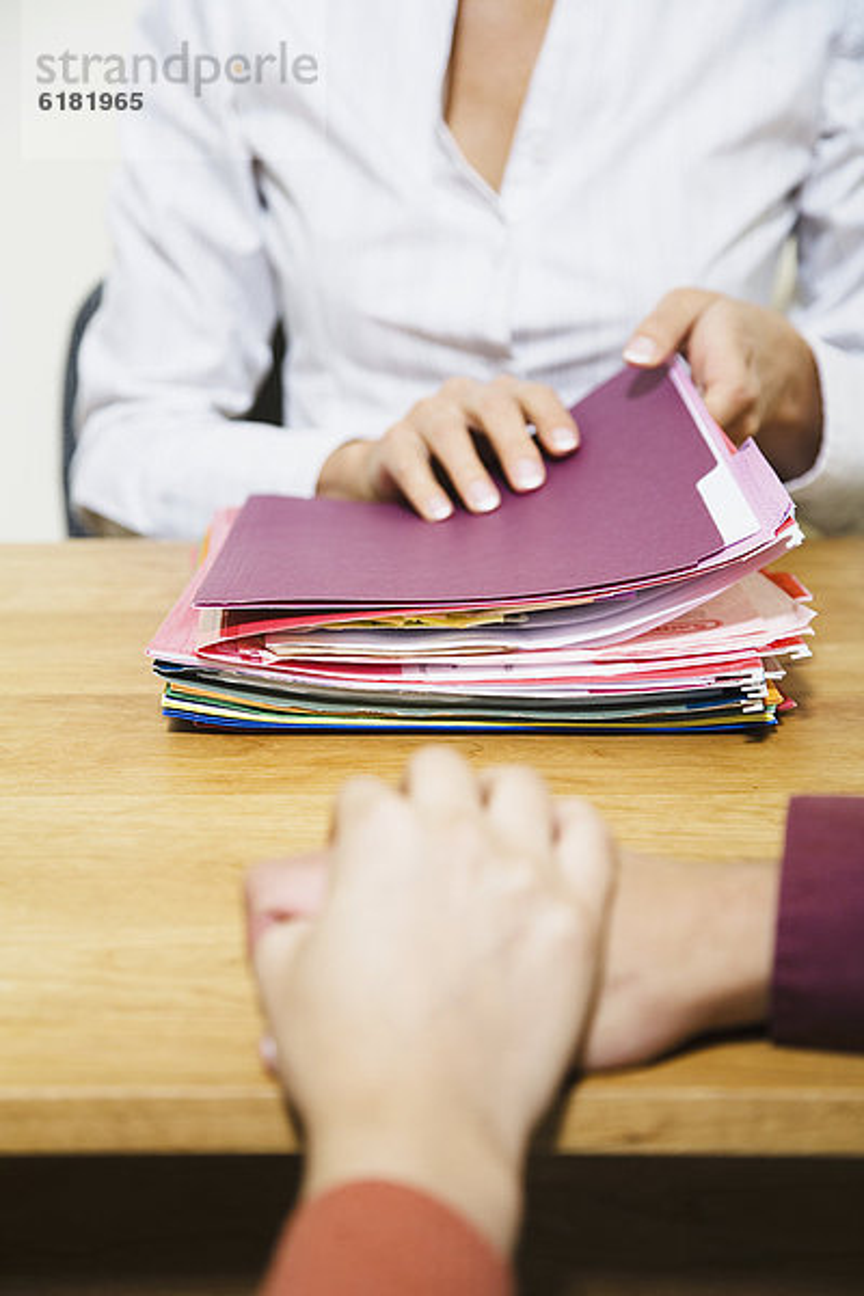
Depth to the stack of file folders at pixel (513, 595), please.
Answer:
80.4 cm
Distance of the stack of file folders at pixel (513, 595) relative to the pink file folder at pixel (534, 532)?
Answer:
8.3 cm
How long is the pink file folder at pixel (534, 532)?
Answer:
28.0 cm
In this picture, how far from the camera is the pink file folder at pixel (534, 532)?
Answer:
87.9 cm
